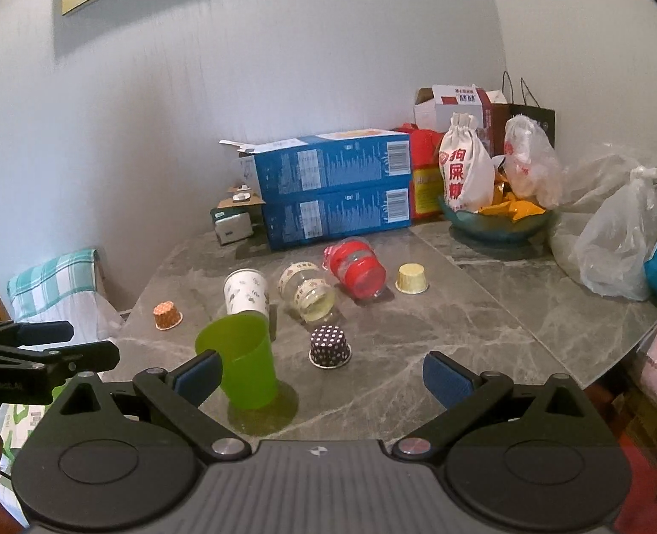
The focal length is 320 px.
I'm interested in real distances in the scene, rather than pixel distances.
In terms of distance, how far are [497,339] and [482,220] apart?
0.756ft

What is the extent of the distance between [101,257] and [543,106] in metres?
1.41

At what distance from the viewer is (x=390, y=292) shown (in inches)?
17.73

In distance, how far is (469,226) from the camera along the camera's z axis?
51.7 centimetres

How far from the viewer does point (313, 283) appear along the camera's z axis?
39.5 cm

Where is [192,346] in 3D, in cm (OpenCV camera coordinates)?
(-18.5, 10.8, 39.5)

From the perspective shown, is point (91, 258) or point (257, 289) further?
point (91, 258)

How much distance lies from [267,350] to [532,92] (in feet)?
3.35

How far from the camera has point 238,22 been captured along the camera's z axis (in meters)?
0.62

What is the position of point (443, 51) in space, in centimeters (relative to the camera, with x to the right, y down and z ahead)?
(34.0, -64.0, 73.7)

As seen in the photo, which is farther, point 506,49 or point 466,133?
point 506,49

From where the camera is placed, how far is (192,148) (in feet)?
2.42

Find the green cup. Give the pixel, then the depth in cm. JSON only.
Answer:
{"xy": [242, 360], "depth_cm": 25.4}

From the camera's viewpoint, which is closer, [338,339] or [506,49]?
[338,339]

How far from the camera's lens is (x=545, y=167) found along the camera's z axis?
1.399ft

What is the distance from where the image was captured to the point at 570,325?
1.038ft

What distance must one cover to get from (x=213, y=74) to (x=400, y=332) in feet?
2.46

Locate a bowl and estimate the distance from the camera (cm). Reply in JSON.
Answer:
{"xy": [496, 226], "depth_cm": 47.9}

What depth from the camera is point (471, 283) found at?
44.0 cm
